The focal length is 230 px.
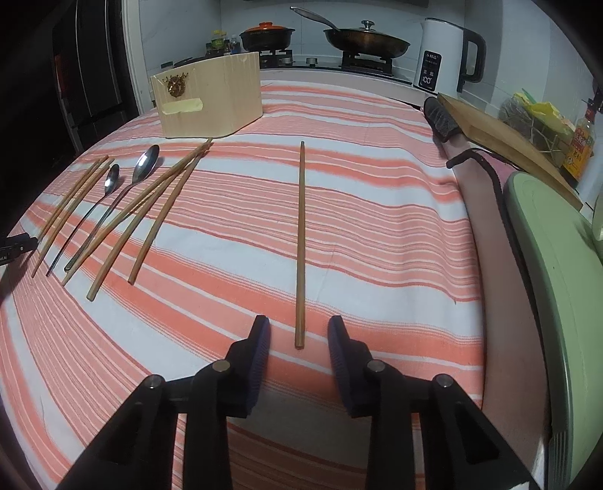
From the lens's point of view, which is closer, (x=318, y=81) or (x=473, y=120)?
(x=473, y=120)

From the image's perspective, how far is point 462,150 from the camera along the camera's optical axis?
0.618 feet

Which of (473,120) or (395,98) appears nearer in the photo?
(473,120)

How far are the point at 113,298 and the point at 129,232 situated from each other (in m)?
0.070

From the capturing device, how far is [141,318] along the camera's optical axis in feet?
0.414

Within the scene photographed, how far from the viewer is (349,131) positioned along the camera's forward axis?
11.41 inches

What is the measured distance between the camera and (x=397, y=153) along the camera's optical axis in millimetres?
241

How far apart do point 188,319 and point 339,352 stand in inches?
3.63

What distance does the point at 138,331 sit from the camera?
0.395 feet

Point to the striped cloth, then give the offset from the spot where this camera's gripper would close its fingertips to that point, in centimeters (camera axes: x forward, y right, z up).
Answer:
(376, 233), offset (3.7, 5.8, 5.7)

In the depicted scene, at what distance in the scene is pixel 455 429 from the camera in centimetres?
4.2

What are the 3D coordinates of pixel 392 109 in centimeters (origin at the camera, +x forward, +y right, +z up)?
(39.6, 20.6, 32.9)

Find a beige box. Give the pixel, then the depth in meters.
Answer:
[211, 101], 0.250 meters

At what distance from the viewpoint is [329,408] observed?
96 mm

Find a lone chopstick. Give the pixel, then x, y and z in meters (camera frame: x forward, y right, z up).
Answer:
(301, 242), at (0.163, 0.003, 0.013)

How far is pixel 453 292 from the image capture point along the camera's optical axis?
0.413ft

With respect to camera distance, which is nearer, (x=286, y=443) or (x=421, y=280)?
(x=286, y=443)

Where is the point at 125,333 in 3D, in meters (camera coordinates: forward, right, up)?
(0.118, -0.116, -0.049)

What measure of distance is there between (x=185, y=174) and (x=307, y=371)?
0.230m

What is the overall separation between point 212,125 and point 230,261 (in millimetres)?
246
